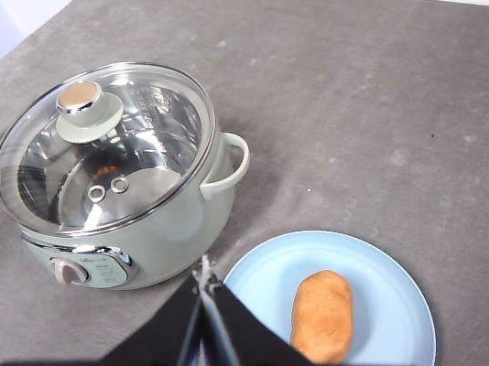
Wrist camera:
Query: I'm about to grab the steamer. How wide is it?
Result: 22.9 cm
Query: So how far away from us is the steamer in this picture?
Result: 39.9 cm
